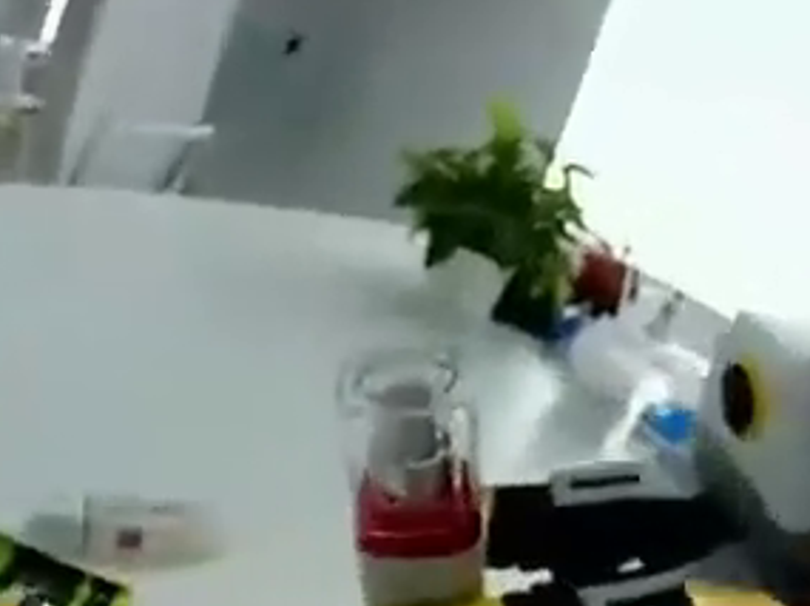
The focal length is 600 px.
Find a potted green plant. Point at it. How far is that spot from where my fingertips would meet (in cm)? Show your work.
Where the fingertips would meet: at (323, 573), depth ≈ 12.4 cm
Potted green plant: at (493, 197), depth ≈ 99.7 cm
Forward = object depth − fingertip depth = 99.7 − 12.4 = 87.3 cm
Right of the fingertips ≈ 27.6 cm
Down from the fingertips ≈ -29.8 cm
Straight-line distance = √(forward² + right² + down²) = √(87.3² + 27.6² + (-29.8)²) = 96.3 cm
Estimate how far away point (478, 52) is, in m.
2.44
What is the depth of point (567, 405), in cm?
85.6
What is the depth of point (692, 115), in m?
1.91
